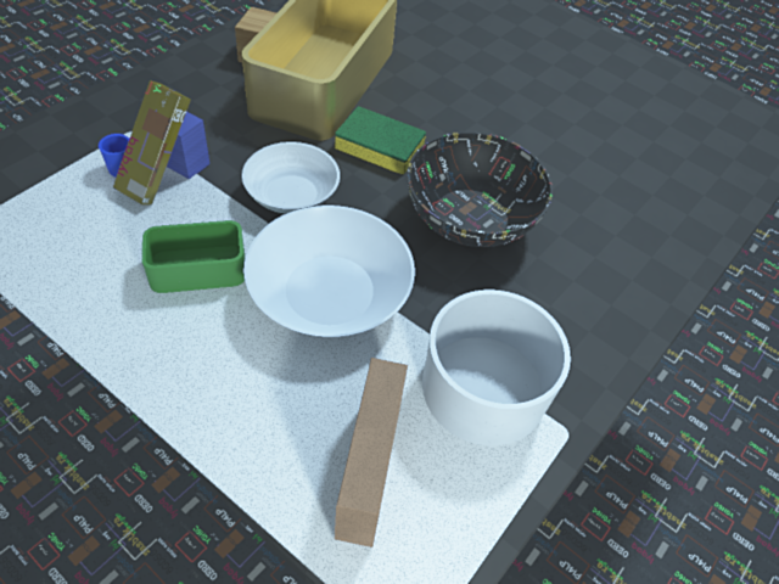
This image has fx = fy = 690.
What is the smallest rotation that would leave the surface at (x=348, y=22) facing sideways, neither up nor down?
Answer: About 1 deg.
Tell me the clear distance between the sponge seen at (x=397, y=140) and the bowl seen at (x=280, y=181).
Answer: About 4.6 centimetres.
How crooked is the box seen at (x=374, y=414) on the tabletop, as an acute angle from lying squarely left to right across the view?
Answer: About 80 deg.
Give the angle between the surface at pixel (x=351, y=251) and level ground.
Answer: About 43 deg.
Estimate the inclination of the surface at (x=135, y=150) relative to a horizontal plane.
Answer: About 49 deg.
